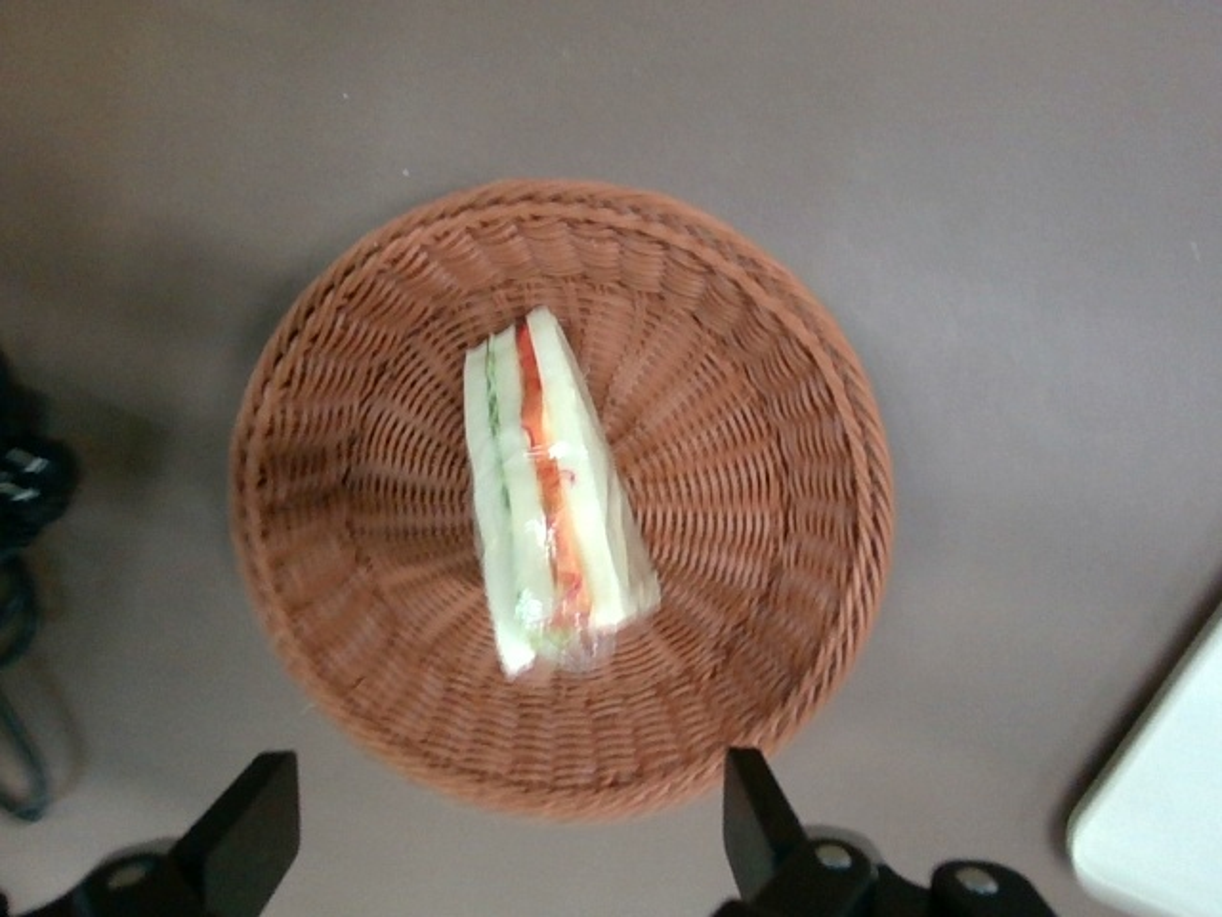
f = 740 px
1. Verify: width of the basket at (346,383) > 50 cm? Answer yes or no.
no
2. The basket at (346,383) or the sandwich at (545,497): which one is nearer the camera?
It looks like the sandwich is nearer.
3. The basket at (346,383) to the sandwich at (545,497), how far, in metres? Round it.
0.13 m
